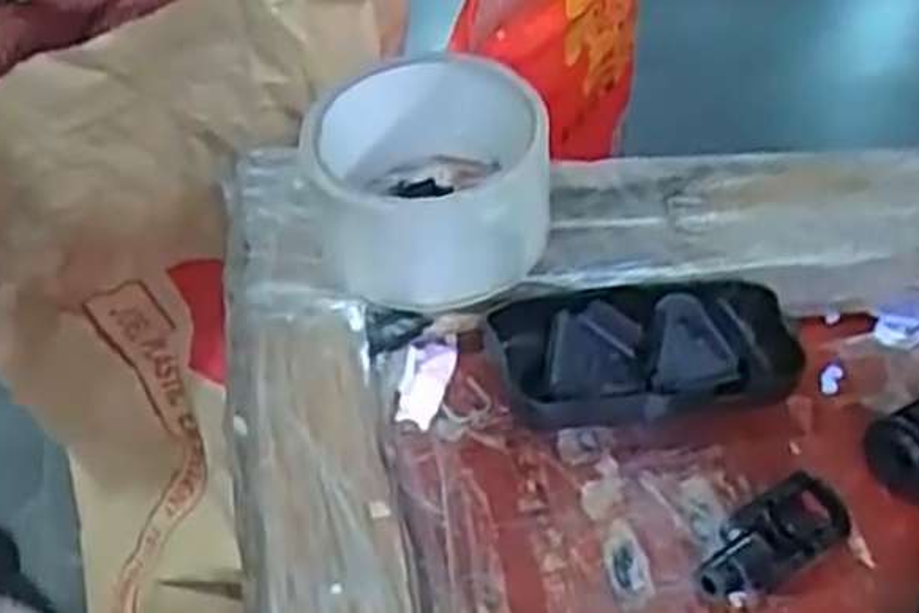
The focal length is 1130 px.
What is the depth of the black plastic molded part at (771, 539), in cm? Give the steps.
Opposite edges: (699, 593), (836, 494)
Actual size ≈ 5.4 cm
Size in the image = √((836 − 699)² + (593 − 494)²) = 169 px
Depth = focal length × actual size ÷ size in the image = 1130 × 5.4 ÷ 169 = 36.1 cm
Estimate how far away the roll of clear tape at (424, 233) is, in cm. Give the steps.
Opposite edges: (424, 56), (424, 311)
Actual size ≈ 9.2 cm
Size in the image = 311 − 56 = 255 px
Depth = focal length × actual size ÷ size in the image = 1130 × 9.2 ÷ 255 = 40.8 cm
